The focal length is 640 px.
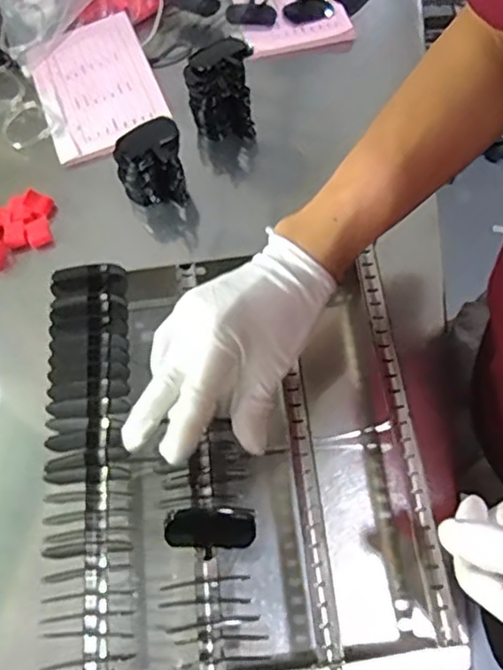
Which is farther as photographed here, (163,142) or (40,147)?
(40,147)

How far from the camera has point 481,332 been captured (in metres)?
0.61

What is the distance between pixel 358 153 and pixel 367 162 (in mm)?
11

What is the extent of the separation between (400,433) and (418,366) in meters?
0.16

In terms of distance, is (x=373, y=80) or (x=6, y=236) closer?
(x=6, y=236)

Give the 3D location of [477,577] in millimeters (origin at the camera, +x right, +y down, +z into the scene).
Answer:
(133, 142, 382)

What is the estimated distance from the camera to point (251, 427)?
1.383 feet

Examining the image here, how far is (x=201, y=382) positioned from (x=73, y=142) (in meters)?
0.39

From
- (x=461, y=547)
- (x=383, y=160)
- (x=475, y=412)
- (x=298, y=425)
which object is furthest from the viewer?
(x=475, y=412)

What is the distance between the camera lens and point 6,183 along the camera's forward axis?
66.3 centimetres

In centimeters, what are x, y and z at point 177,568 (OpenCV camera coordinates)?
(-6.3, 19.8, 55.5)

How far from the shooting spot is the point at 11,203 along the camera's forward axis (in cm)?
63.4

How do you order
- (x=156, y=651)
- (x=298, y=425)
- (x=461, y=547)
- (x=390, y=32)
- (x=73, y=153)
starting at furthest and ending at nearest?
(x=390, y=32)
(x=73, y=153)
(x=156, y=651)
(x=298, y=425)
(x=461, y=547)

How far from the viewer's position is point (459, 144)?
42.2cm

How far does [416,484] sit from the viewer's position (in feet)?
1.49

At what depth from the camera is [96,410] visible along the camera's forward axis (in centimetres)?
48.6

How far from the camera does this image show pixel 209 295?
0.41 meters

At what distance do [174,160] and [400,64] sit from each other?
3.793 feet

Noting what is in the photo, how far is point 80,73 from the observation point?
0.71m

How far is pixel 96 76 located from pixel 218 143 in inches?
6.48

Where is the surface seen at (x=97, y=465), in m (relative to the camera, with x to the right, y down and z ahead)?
(-0.112, 0.095, 0.473)

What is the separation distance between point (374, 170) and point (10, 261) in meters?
0.38

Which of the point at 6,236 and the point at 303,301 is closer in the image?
the point at 303,301
